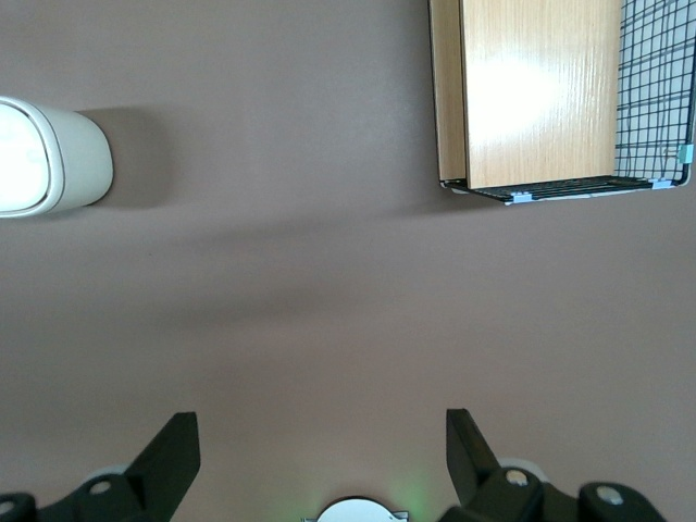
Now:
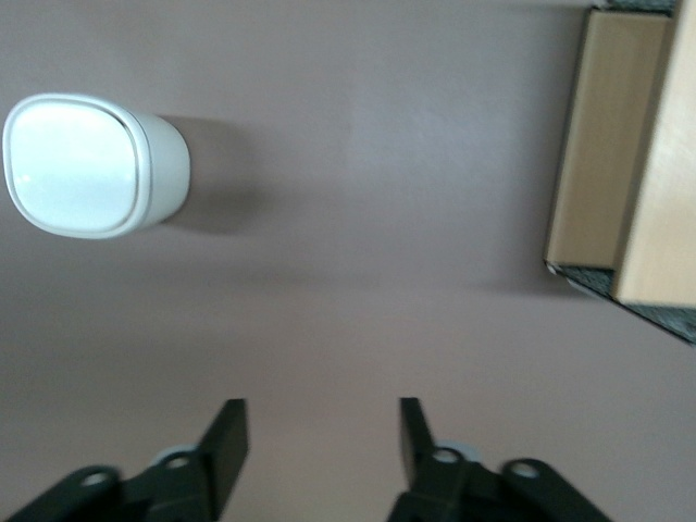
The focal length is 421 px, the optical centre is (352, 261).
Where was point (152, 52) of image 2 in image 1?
[58, 57]
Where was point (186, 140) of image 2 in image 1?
[103, 129]
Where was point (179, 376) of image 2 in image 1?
[143, 343]
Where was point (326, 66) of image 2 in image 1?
[210, 42]
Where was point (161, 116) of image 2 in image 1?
[77, 111]
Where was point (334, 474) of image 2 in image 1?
[298, 411]
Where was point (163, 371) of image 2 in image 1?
[128, 340]
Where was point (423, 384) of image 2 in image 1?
[358, 314]
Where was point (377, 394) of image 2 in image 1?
[320, 330]
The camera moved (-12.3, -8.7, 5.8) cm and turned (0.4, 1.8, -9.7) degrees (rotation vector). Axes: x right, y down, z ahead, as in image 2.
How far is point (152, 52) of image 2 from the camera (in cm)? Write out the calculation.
Match in image 1: (58, 57)
Lens distortion: small
With the camera's turn undone = (58, 57) rotated by (-0.4, -1.8, 9.7) degrees = (79, 8)
Parallax in x = 79 − 152 = -73 px
Pixels from centre = 79 − 352 = -273 px
Depth = (focal length × move right − pixels from centre × move ahead) ÷ parallax = (421 × (-12.3) − (-273) × 5.8) ÷ (-73) = (-5178.3 − (-1583.4)) ÷ (-73) = -3594.9 ÷ (-73) = 49.2 cm
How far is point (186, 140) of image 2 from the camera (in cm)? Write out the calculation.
Match in image 1: (103, 129)
Lens distortion: small
With the camera's turn undone = (103, 129) rotated by (-0.4, -1.8, 9.7) degrees = (112, 88)
Parallax in x = 112 − 186 = -74 px
Pixels from centre = 112 − 352 = -240 px
Depth = (focal length × move right − pixels from centre × move ahead) ÷ parallax = (421 × (-12.3) − (-240) × 5.8) ÷ (-74) = (-5178.3 − (-1392)) ÷ (-74) = -3786.3 ÷ (-74) = 51.2 cm
